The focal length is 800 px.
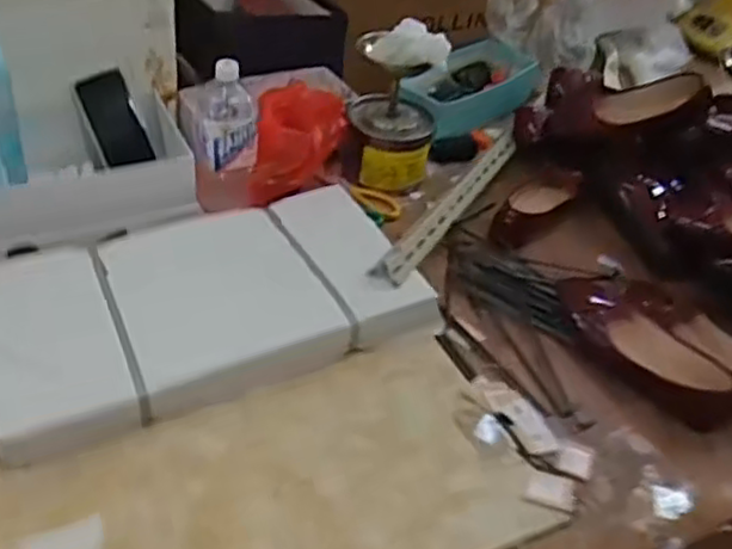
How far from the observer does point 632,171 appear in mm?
1305

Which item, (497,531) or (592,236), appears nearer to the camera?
(497,531)

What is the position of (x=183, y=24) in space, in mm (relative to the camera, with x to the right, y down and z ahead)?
(-309, -422, 1337)

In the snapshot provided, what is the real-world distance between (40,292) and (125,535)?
0.32 meters

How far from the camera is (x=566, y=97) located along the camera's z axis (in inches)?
52.95

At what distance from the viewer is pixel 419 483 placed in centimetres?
89.7

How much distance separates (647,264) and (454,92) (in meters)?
0.51

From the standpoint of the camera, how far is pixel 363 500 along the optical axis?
85.7 centimetres

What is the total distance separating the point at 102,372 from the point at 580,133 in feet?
2.85

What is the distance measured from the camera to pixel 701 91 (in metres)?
1.28

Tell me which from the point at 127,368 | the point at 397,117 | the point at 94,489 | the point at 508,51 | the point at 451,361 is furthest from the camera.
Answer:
the point at 508,51

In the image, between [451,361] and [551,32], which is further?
[551,32]

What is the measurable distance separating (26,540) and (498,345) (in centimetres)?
61.8

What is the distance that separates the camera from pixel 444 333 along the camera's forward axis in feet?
3.55

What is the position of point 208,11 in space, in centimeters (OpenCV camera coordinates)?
(-26.1, -43.6, 131.3)

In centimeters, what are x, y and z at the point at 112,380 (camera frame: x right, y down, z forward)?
(-29.1, 12.1, 91.4)

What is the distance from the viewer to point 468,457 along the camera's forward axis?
929mm

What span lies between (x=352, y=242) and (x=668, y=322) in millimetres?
453

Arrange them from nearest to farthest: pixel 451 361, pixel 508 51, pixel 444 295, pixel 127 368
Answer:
pixel 127 368
pixel 451 361
pixel 444 295
pixel 508 51

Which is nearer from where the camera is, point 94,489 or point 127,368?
point 94,489

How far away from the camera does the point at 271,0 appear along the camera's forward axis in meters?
1.48

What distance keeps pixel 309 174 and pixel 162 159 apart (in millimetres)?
228

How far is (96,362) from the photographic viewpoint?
0.92 m
